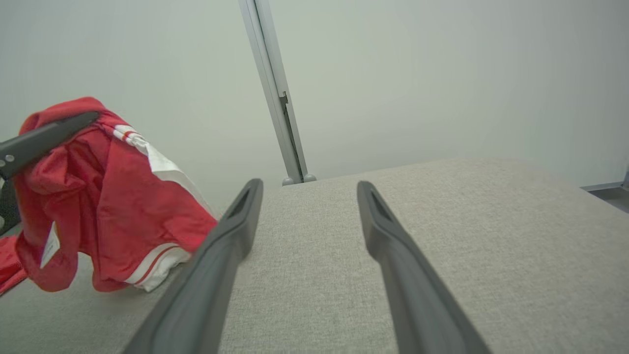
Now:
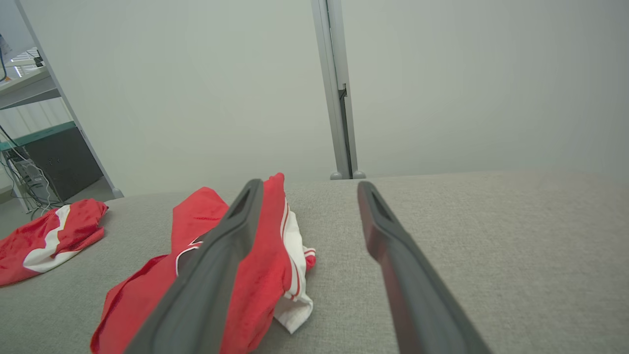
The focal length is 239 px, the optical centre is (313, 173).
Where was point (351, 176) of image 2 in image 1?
[302, 180]
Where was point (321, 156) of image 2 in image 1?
[270, 164]
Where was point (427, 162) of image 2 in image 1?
[370, 160]
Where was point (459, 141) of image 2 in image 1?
[396, 138]
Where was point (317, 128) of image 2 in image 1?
[263, 136]
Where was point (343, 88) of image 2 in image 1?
[283, 96]
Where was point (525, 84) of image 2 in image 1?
[446, 83]
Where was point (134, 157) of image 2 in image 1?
hidden
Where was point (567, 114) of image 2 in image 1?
[485, 107]
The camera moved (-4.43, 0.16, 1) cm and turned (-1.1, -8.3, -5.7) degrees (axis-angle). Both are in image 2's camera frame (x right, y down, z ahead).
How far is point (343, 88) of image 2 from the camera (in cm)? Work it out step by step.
Same point in image 1: (283, 96)
Lens distortion: small
Without the rotation = (283, 96) rotated by (1.1, 8.3, 5.7) degrees = (326, 90)
Shift in x = 326 - 343 = -17 px
Pixels from centre = 326 - 313 = 13 px
Depth = (focal length * move right - pixels from centre * move ahead) / shift = (239 * (-4.43) - 13 * 1) / (-17) = (-1058.77 - 13) / (-17) = -1071.77 / (-17) = 63.0 cm
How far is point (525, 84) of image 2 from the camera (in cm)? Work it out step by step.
Same point in image 1: (446, 83)
Lens distortion: too large to triangulate
Estimated depth: about 52.7 cm
